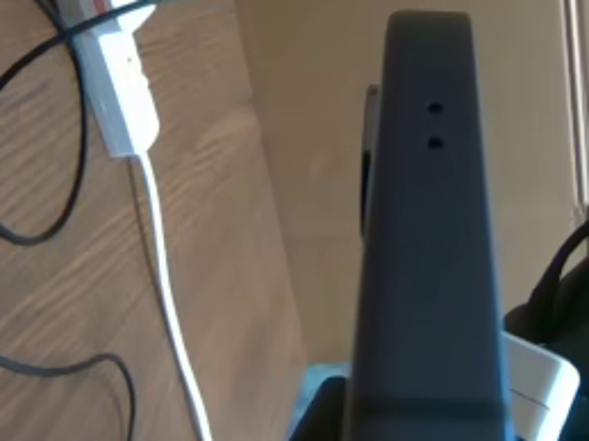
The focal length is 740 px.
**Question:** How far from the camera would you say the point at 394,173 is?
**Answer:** 91 millimetres.

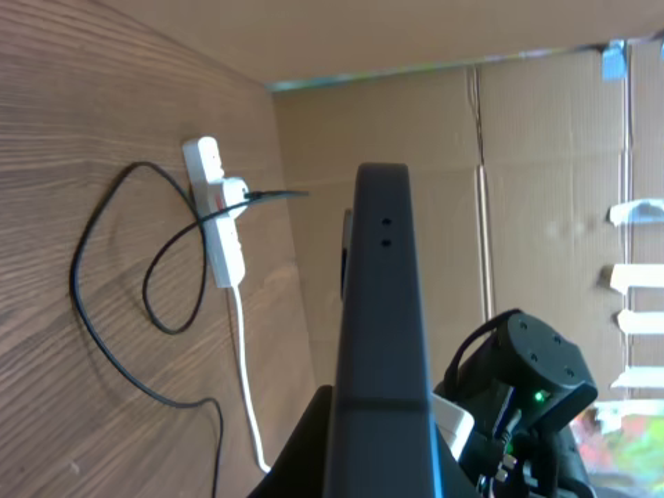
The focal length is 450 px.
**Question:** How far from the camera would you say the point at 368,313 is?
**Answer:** 82 millimetres.

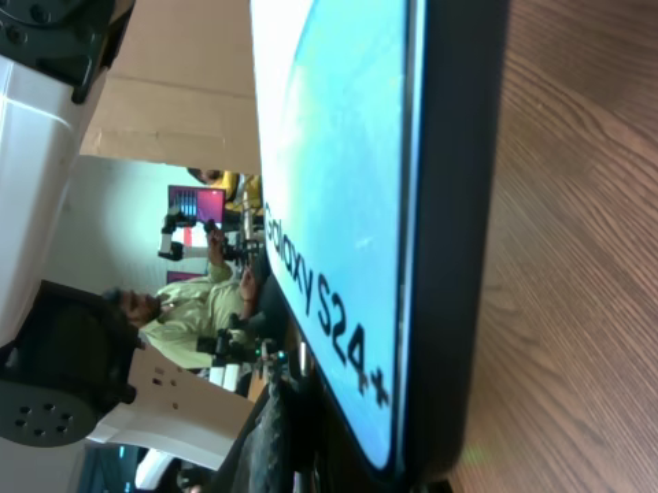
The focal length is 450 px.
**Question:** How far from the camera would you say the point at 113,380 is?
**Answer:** 303 millimetres.

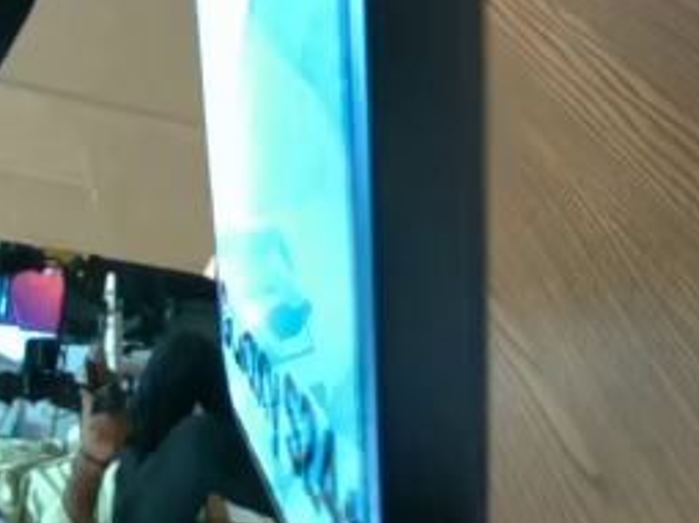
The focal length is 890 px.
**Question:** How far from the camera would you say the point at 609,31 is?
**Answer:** 505 millimetres.

